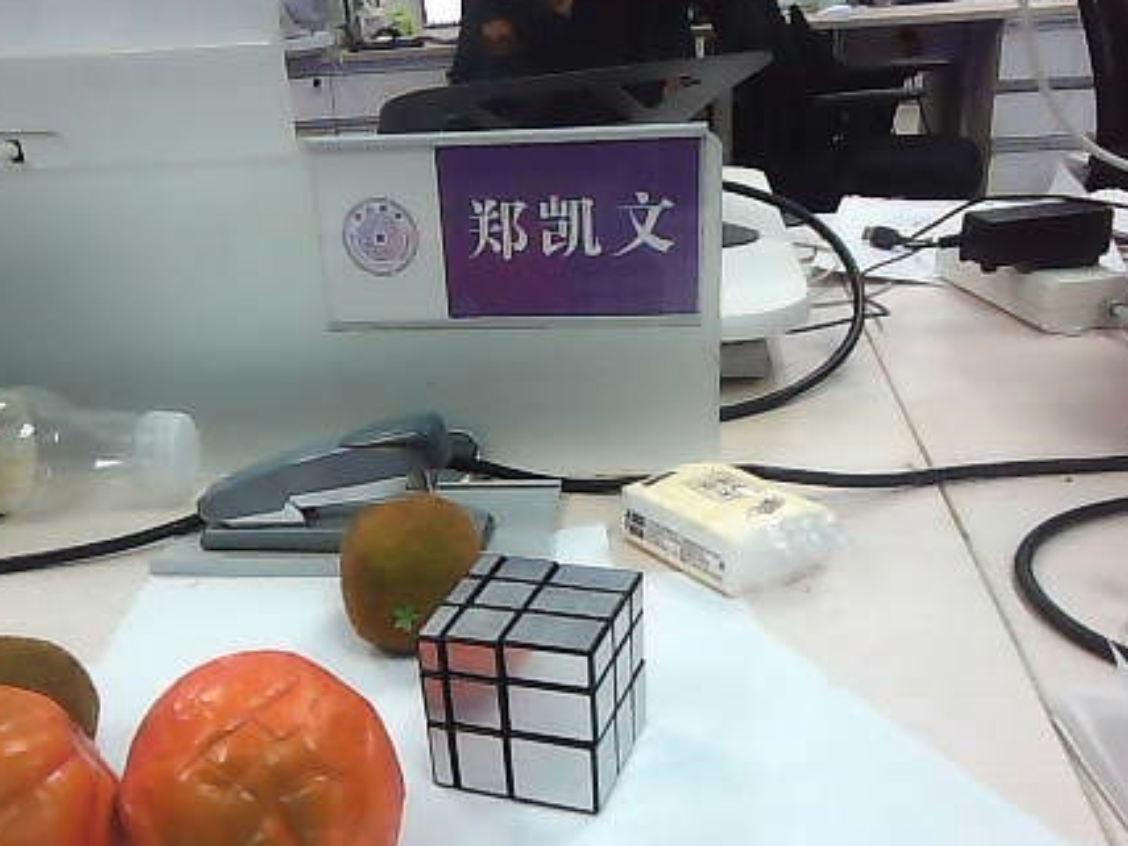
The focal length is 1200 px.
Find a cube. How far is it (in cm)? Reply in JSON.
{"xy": [531, 654], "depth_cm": 35.5}
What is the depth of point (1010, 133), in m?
3.54
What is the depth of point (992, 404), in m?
0.66
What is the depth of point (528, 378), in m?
0.59
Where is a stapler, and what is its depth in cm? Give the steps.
Position in the image: (296, 499)
Endpoints: (201, 538), (474, 448)
Size in pixels = √((474 - 201)² + (538 - 448)²) = 287 px
Physical size ≈ 14.2 cm
Distance from the camera = focal length × physical size / size in pixels = 1200 × 14.2 / 287 = 59.4 cm
